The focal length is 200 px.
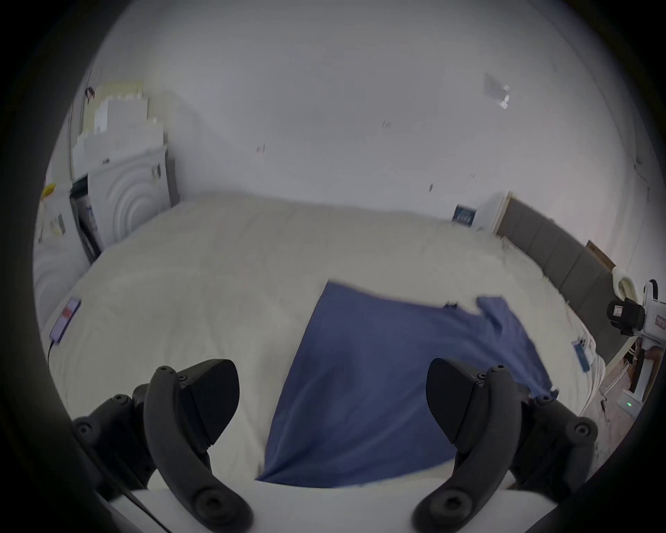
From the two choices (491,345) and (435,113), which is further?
(435,113)

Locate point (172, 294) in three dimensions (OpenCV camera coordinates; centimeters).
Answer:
(-37.7, 6.4, 35.7)

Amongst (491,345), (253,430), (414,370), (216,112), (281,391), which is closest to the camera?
(253,430)

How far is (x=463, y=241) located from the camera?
0.839 m

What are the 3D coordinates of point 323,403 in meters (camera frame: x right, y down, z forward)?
(-0.016, 0.206, 0.251)

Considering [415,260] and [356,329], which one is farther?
[415,260]

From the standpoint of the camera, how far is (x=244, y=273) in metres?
0.459

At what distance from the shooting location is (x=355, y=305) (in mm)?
421

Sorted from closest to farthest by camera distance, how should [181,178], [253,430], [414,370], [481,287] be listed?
[253,430], [414,370], [481,287], [181,178]

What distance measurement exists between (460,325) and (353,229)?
515mm

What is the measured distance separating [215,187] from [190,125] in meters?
0.454

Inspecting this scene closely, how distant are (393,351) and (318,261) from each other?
12.39 inches

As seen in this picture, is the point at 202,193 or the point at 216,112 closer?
the point at 216,112

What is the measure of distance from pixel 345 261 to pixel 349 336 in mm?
250

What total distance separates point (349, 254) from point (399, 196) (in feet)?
2.224

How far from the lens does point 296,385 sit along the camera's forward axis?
271 millimetres

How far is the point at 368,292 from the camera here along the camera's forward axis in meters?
0.468

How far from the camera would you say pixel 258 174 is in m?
0.979

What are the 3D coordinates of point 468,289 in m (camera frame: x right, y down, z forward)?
(0.424, 0.071, 0.526)

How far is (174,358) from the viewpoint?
0.822 feet

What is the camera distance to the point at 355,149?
35.74 inches

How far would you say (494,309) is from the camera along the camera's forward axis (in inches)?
16.87

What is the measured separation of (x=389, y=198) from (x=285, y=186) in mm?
590
